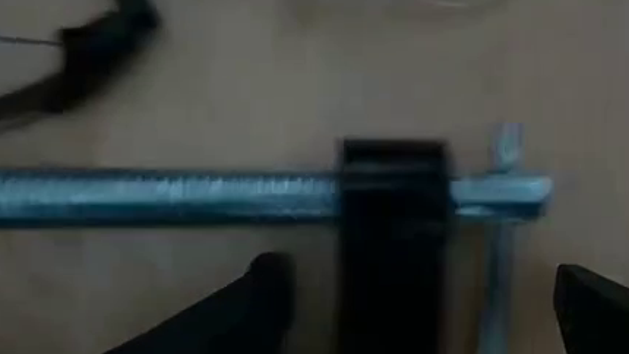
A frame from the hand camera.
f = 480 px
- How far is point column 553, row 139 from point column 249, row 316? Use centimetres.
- 7.4 cm.
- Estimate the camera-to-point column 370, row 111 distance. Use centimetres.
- 10.3 cm.
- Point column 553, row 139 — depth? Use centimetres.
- 10.1 cm.
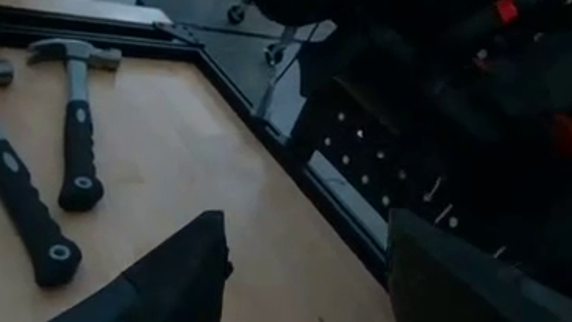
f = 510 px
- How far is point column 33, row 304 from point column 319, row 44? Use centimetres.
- 24.6 cm.
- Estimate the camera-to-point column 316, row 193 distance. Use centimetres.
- 54.9 cm.
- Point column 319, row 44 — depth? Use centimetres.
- 30.1 cm.
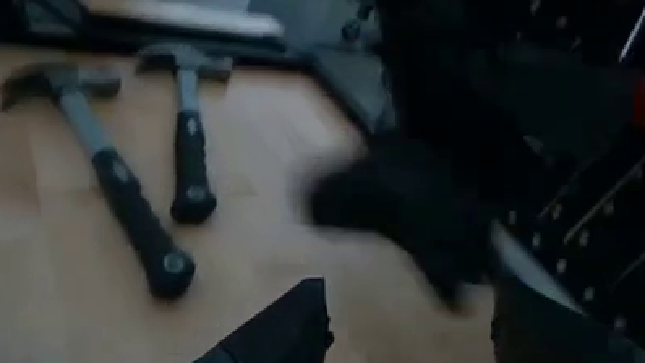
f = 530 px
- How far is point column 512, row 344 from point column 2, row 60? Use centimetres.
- 56.7 cm.
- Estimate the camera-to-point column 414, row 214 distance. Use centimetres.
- 19.3 cm.
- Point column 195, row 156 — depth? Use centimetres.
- 46.1 cm.
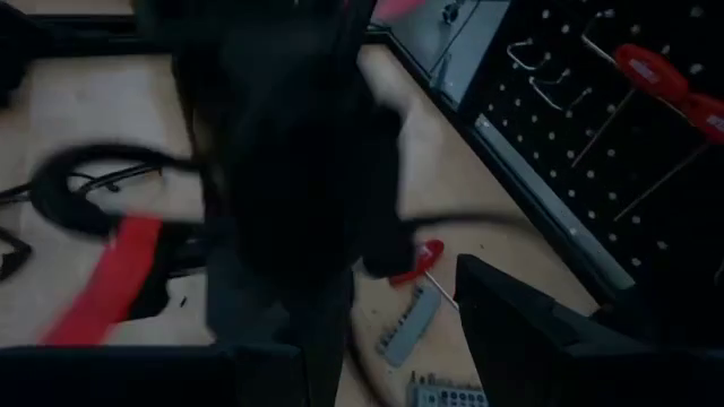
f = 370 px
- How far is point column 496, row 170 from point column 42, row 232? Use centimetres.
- 50.3 cm.
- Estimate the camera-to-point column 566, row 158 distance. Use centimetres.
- 42.7 cm.
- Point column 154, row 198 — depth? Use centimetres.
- 37.3 cm.
